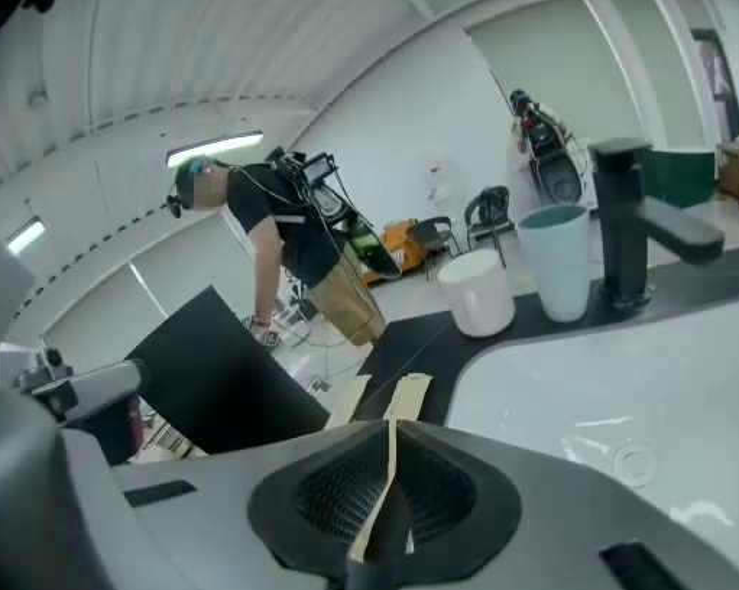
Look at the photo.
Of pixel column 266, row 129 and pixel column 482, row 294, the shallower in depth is pixel column 482, row 294.
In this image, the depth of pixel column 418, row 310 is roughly 2.13 meters.
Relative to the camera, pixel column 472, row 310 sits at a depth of 0.25 meters.
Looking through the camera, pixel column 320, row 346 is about 2.70 meters away.
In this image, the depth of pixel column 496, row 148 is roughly 2.05 meters.
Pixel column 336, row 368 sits 2.08 meters from the camera.
